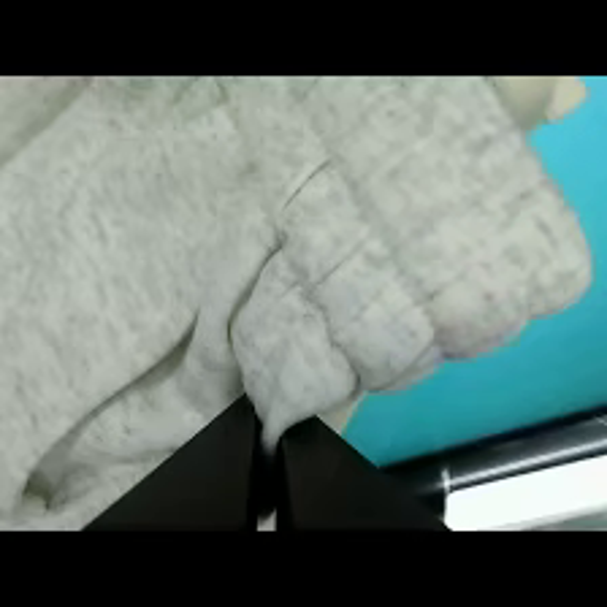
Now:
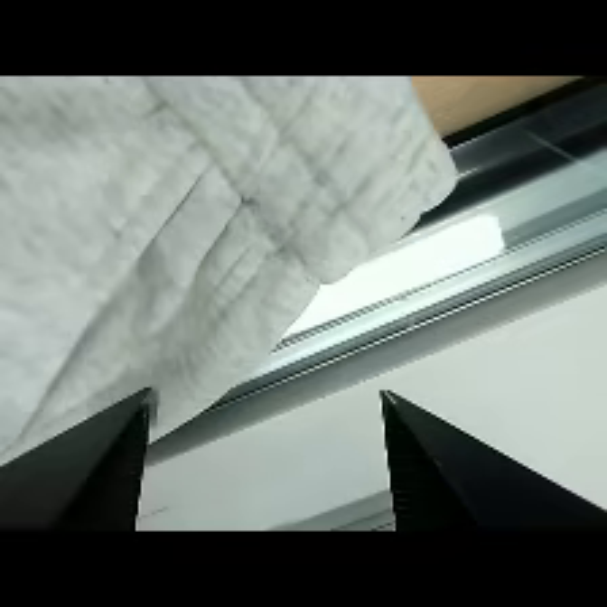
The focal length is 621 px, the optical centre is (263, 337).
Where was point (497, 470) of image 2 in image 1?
on the gripper
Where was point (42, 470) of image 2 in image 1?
on the gripper
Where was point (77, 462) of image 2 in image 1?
on the gripper
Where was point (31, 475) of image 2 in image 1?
on the gripper
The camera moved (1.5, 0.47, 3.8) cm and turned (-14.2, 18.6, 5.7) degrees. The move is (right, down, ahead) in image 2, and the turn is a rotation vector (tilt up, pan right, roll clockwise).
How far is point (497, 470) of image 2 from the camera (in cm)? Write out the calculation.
In image 1: it moves with the camera, so can't triangulate
Depth ≈ 8.5 cm
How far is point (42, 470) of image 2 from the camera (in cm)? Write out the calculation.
In image 1: it moves with the camera, so can't triangulate
Depth ≈ 8.4 cm
